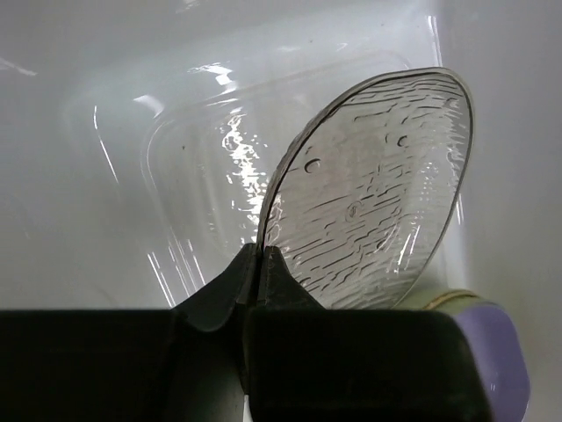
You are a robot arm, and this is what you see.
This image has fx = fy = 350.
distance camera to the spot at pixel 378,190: 0.177 m.
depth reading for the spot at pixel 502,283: 0.285 m.
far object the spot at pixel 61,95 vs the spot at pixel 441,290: The spot at pixel 441,290.
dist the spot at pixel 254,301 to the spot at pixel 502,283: 0.281 m.
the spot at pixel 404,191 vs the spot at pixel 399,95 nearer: The spot at pixel 399,95.
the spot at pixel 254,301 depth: 0.087 m.
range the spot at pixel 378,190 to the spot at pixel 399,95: 0.047 m.
